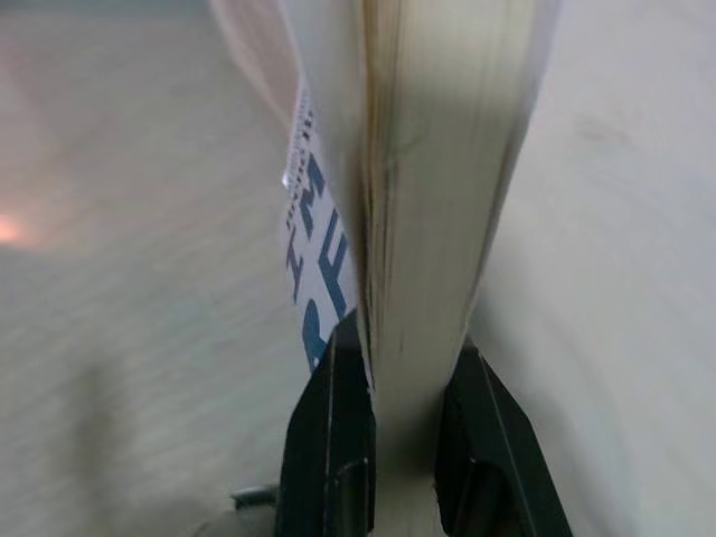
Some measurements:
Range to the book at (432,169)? ~2 inches
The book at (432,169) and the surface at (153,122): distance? ~37 inches
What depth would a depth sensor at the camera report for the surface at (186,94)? ~34 inches
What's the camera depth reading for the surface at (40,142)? ~35 inches
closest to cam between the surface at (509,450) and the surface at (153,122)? the surface at (509,450)
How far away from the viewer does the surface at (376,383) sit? ~3 inches
